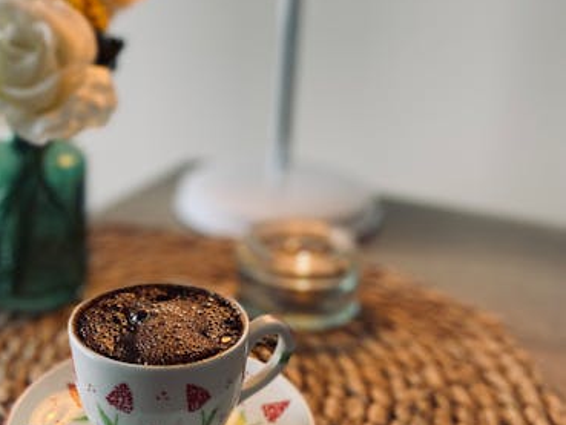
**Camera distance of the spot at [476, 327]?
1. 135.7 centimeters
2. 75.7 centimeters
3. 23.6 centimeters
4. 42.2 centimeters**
2

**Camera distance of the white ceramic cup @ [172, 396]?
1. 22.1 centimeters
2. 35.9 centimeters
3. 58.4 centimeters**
3

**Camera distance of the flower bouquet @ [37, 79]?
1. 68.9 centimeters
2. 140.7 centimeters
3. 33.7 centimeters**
1

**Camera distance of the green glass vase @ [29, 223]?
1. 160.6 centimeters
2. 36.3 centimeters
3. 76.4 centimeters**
3

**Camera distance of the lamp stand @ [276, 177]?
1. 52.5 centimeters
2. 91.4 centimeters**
2

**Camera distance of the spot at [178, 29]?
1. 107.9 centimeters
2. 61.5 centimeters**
1

